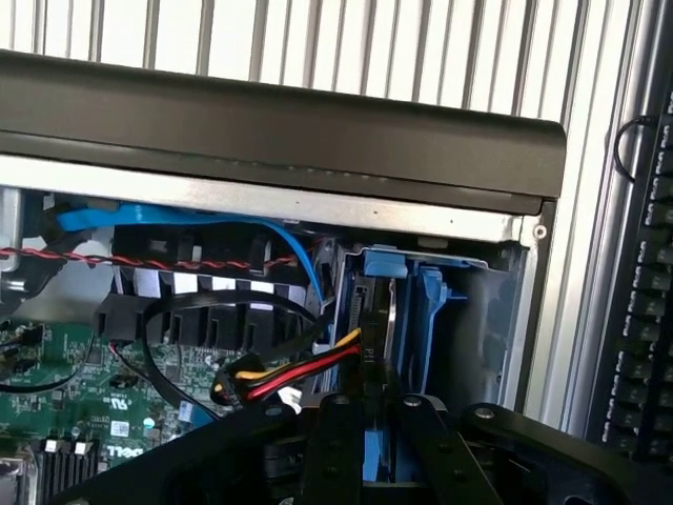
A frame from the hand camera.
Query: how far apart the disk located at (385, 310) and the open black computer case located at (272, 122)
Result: The distance is about 8.5 cm.
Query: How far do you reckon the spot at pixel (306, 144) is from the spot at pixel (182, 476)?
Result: About 10.7 cm, straight-line.
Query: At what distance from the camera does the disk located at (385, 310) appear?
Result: It's about 17.1 cm away.
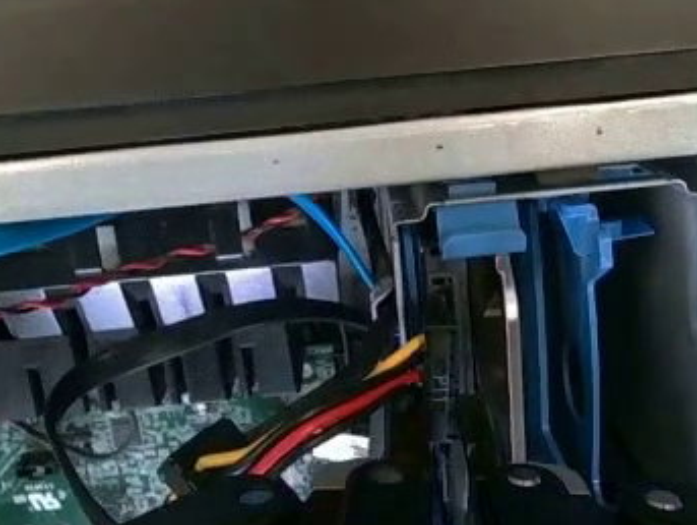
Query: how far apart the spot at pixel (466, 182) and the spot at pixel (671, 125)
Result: The distance is about 4.1 cm.
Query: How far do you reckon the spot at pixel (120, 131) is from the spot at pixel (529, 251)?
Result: About 10.4 cm, straight-line.
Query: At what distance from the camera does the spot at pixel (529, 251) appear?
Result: It's about 19.5 cm away.
